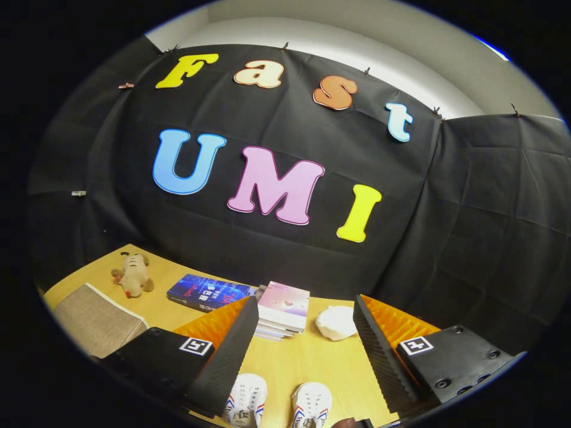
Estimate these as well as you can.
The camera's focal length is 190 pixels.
How distant is the dark book at (207, 292) from point (407, 98)? Answer: Straight line: 151.6 cm.
Report the depth value at the wooden table at (305, 362). Answer: Estimated at 37.6 cm.
Q: distance between point (193, 329) and point (401, 88)? Answer: Around 151.0 cm.
is point (300, 321) nearer to camera compared to the dark book at (207, 292)
True or false? Answer: True.
Please determine how far apart the wooden table at (305, 362) and point (300, 321) are. Answer: That's roughly 14.9 cm.
Report the point-to-point distance between point (427, 115) and point (151, 168). Answer: That's roughly 159.9 cm.
